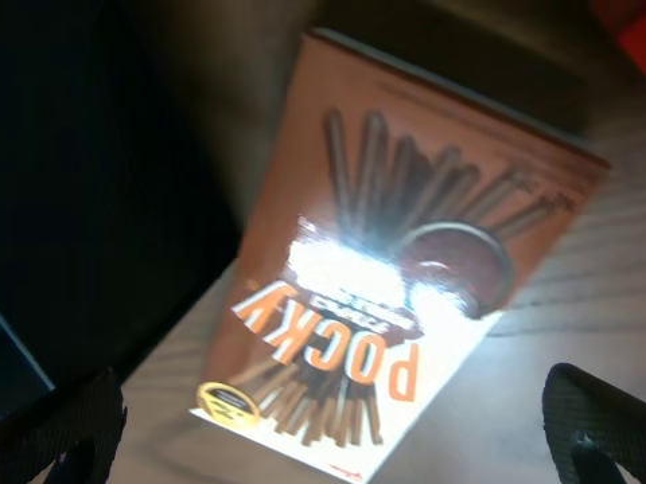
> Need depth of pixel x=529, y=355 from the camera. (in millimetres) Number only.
150
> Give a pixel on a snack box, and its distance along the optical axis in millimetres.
x=404, y=256, 117 mm
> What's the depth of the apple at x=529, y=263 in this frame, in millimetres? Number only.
Not in frame.
